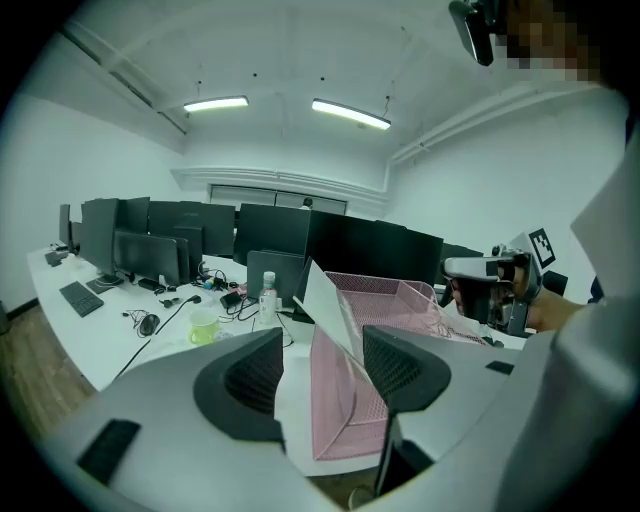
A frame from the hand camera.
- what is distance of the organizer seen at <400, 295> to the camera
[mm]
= 390
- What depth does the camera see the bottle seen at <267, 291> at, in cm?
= 52.0
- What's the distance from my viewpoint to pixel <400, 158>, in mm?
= 2644
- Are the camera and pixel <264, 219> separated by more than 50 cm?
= yep
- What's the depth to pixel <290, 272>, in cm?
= 62.4
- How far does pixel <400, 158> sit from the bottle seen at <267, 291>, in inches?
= 140.2
